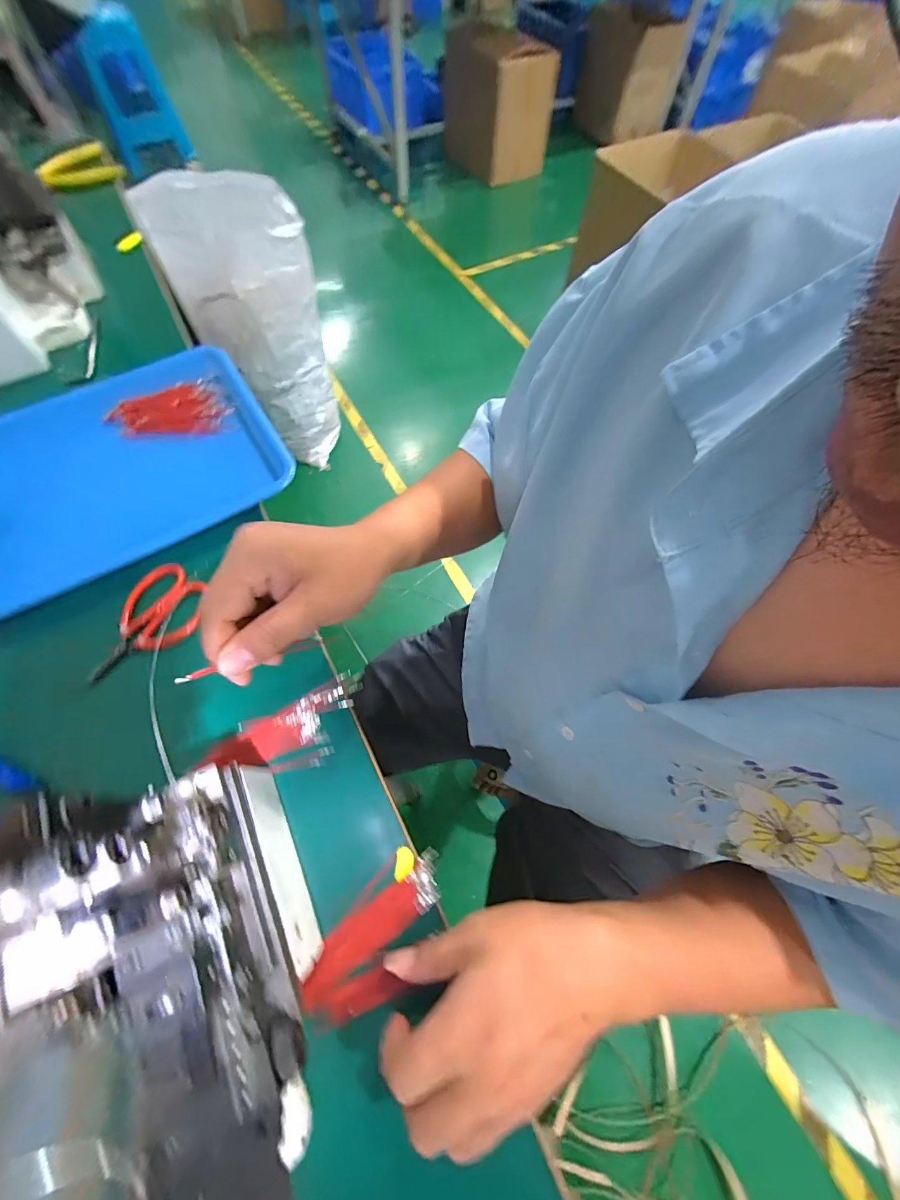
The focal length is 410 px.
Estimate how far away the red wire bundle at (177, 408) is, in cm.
48.2
